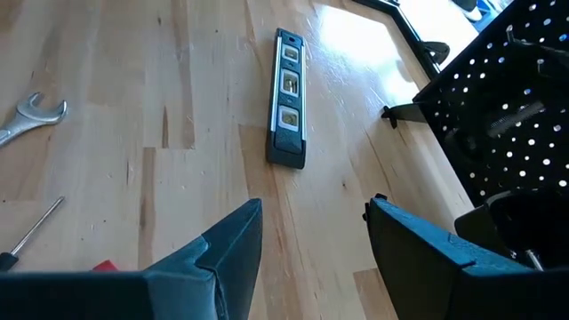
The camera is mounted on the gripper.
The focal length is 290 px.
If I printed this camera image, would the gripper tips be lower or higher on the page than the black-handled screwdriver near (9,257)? higher
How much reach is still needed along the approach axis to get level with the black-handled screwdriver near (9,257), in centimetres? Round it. approximately 4 centimetres
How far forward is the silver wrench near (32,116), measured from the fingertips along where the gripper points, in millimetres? approximately 116 millimetres
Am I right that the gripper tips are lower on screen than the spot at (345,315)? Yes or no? no
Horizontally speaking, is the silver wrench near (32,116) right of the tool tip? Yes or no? no
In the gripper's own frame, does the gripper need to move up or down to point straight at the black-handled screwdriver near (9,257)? down
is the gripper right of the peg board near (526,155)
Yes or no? no
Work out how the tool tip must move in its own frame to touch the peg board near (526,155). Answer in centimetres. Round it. right by 25 centimetres, down by 5 centimetres and forward by 20 centimetres
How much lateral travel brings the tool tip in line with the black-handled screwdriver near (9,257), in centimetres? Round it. left by 17 centimetres
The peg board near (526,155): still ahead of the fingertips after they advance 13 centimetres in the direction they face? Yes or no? yes
